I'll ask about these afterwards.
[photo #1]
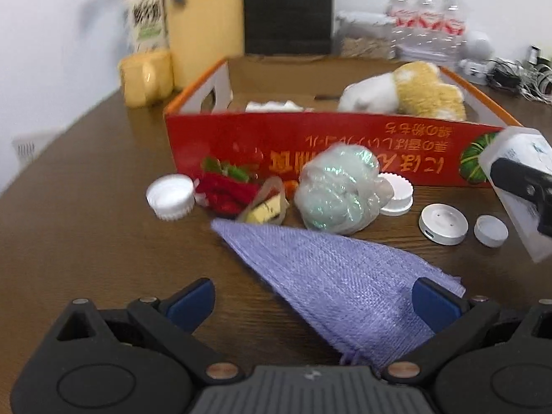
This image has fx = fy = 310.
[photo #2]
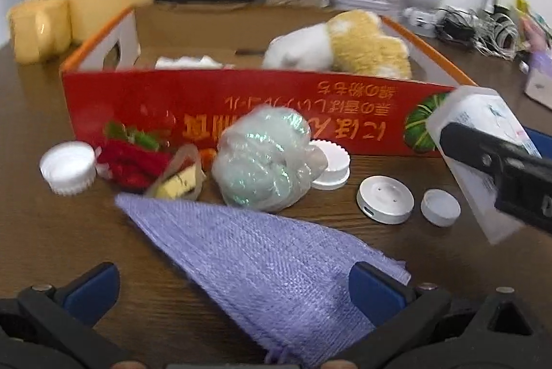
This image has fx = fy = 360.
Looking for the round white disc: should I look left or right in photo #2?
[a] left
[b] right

[b]

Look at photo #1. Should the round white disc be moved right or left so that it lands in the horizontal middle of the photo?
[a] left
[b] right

[a]

